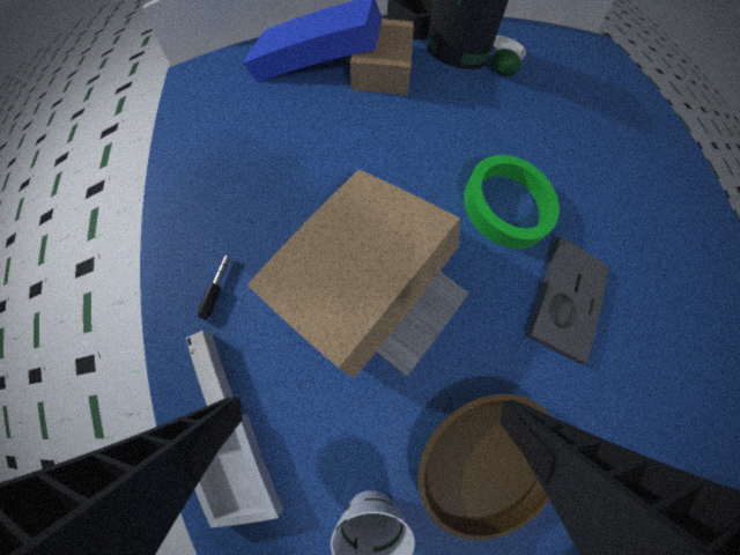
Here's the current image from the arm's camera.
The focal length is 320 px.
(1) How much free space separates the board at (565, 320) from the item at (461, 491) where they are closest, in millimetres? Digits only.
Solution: 56
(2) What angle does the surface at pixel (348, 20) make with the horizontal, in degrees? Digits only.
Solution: 18
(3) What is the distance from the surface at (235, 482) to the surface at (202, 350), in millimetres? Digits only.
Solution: 120
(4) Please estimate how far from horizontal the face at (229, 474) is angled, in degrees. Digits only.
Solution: 0
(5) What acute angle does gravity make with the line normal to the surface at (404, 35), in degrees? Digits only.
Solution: 0
